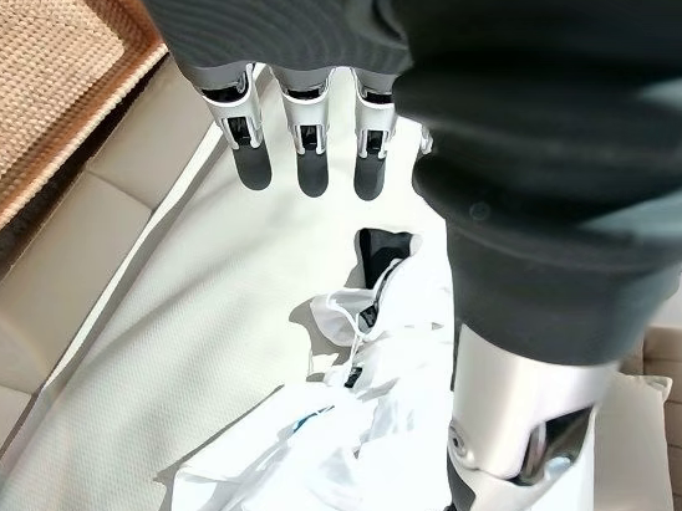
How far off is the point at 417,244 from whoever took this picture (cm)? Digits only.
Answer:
43.6
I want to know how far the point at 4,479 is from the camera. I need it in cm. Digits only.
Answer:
30.5
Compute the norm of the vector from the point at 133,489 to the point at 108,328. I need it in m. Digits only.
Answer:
0.144
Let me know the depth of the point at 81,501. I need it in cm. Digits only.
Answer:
28.9
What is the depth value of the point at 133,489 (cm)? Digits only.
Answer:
29.2
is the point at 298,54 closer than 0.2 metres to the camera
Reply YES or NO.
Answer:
YES.
